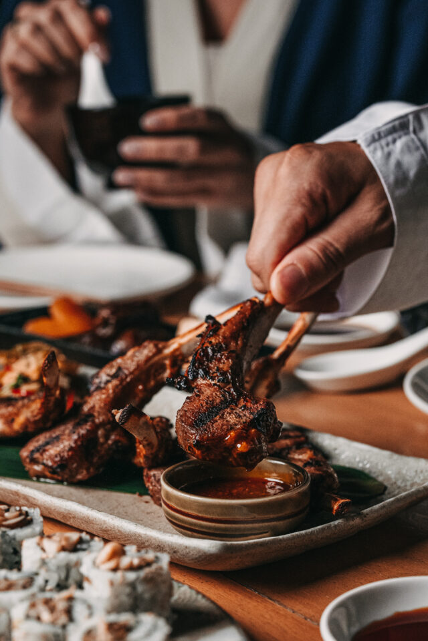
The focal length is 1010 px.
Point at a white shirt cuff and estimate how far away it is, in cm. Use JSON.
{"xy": [377, 260], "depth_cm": 59.3}
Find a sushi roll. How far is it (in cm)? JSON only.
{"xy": [128, 579], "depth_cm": 37.9}
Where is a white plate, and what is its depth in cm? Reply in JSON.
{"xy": [317, 333], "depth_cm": 76.3}
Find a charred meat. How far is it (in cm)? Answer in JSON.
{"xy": [225, 392], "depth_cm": 46.3}
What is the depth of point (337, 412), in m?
0.64
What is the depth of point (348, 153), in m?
0.55
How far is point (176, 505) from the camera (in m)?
0.44
